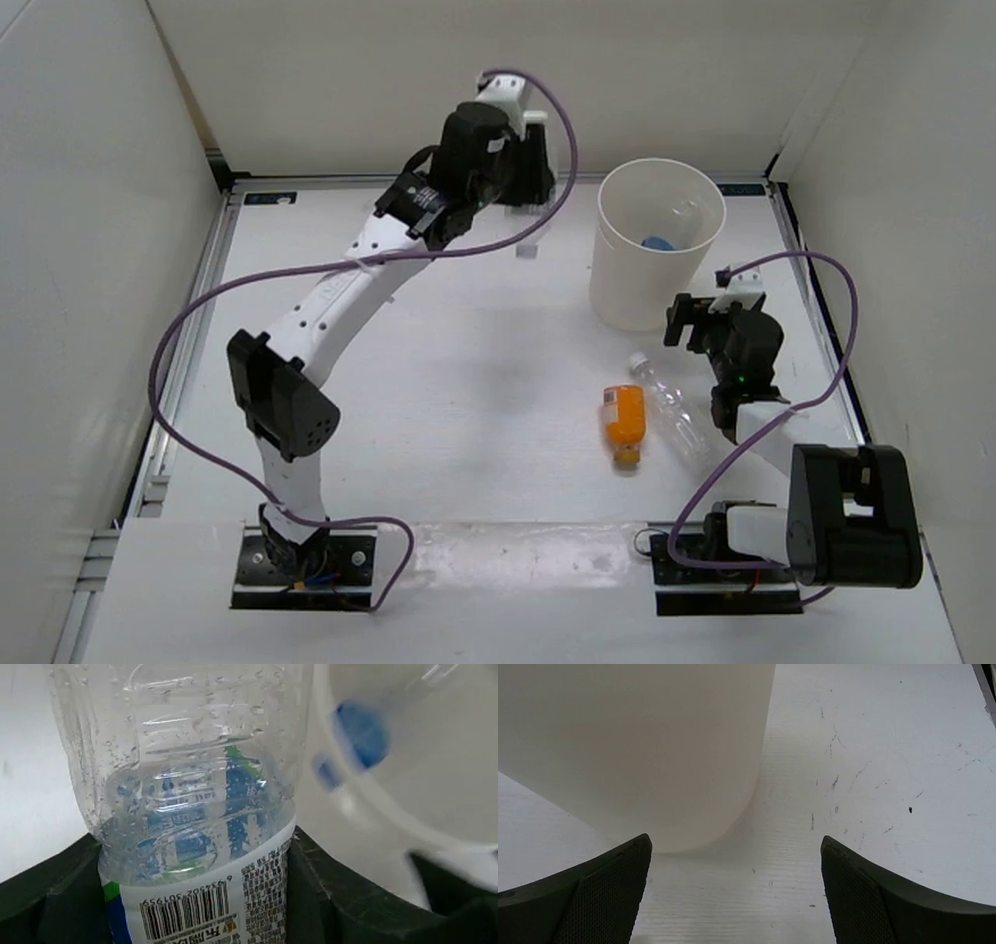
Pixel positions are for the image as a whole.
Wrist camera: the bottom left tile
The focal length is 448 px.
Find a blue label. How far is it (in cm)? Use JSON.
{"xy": [361, 731], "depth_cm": 40.6}
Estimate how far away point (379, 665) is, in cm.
37.4
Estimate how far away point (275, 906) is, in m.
0.122
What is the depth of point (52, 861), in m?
0.105
